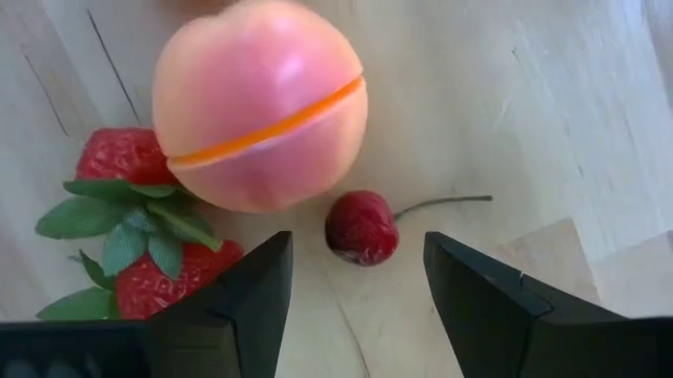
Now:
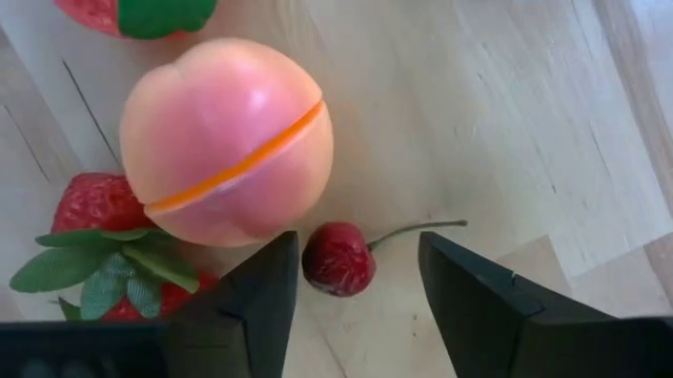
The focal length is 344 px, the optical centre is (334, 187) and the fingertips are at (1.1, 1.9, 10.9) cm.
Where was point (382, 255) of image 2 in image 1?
[405, 227]
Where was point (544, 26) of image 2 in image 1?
[584, 4]
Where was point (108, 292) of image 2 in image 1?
[131, 246]
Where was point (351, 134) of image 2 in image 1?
[384, 106]
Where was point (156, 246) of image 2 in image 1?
[181, 204]
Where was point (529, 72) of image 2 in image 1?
[565, 51]
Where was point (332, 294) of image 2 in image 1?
[355, 263]
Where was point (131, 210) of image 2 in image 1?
[156, 164]
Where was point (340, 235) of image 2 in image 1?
[365, 204]
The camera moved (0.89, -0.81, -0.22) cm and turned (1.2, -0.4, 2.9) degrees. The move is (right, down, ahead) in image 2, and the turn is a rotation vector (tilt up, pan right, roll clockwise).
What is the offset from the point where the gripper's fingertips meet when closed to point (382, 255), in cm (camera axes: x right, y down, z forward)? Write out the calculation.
Same point in image 1: (405, 227)
Lens distortion: small
Without the rotation = (405, 227) rotated by (-1.2, 0.4, -2.9) degrees = (410, 231)
Disparity in x = 410 - 382 = 28 px
Pixels from centre = 410 - 334 = 76 px
Depth = (focal length * move right - pixels from centre * move ahead) / disparity = (344 * 0.89 - 76 * (-0.22)) / 28 = (306.16 - (-16.72)) / 28 = 322.88 / 28 = 11.5 cm
Right of the camera = (x - centre x) * depth / focal length = (382 - 334) * 11.5 / 344 = 1.6 cm
Down from the camera = (y - centre y) * depth / focal length = (255 - 187) * 11.5 / 344 = 2.3 cm
Offset = (right, down, depth) - fingertips = (1.6, 2.3, 11.5) - (1.1, 1.9, 10.9) = (0.5, 0.4, 0.6) cm
Would the fingertips close on that exact spot? yes
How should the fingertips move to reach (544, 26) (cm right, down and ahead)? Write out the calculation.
Same point in image 1: (584, 4)
Lens distortion: small
Without the rotation = (584, 4) rotated by (-1.2, 0.4, -2.9) degrees = (575, 0)
Disparity in x = 575 - 544 = 31 px
Pixels from centre = 575 - 334 = 241 px
Depth = (focal length * move right - pixels from centre * move ahead) / disparity = (344 * 0.89 - 241 * (-0.22)) / 31 = (306.16 - (-53.02)) / 31 = 359.18 / 31 = 11.6 cm
Right of the camera = (x - centre x) * depth / focal length = (544 - 334) * 11.6 / 344 = 7.1 cm
Down from the camera = (y - centre y) * depth / focal length = (26 - 187) * 11.6 / 344 = -5.4 cm
Offset = (right, down, depth) - fingertips = (7.1, -5.4, 11.6) - (1.1, 1.9, 10.9) = (6.0, -7.3, 0.7) cm
Would the fingertips close on that exact spot? no
